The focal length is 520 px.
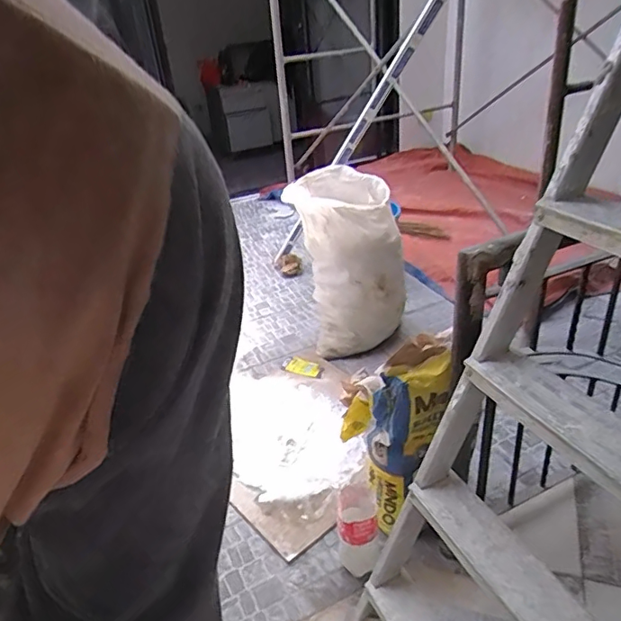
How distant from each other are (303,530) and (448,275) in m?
1.51

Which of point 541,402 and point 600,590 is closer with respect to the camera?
point 541,402

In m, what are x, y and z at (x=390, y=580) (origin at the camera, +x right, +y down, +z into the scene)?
(0.148, 0.502, 0.975)

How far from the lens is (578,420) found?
64.5 cm

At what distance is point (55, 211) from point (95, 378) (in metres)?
0.06

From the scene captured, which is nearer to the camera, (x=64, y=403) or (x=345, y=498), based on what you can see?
(x=64, y=403)

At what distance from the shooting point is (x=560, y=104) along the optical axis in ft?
4.55

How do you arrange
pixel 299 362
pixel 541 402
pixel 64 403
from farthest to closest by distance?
pixel 299 362, pixel 541 402, pixel 64 403

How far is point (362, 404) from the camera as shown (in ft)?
4.20

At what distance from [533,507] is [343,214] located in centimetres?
99.8

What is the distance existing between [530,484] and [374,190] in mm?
1028

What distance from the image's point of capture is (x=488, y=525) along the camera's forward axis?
786 mm

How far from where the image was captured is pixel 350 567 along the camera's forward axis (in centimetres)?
130.1

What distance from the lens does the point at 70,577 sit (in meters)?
0.27

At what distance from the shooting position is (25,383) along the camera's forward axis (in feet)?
0.56

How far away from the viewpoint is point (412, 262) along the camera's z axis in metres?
2.85

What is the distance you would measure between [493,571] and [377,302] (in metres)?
1.15

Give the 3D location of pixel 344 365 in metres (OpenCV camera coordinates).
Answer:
(0.132, 0.216, 2.047)

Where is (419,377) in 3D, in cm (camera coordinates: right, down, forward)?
(22.2, 13.6, 106.5)

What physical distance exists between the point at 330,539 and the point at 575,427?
88.2cm

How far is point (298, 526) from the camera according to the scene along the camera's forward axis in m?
1.38

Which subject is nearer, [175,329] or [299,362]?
[175,329]

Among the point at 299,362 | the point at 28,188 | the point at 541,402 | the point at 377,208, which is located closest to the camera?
the point at 28,188
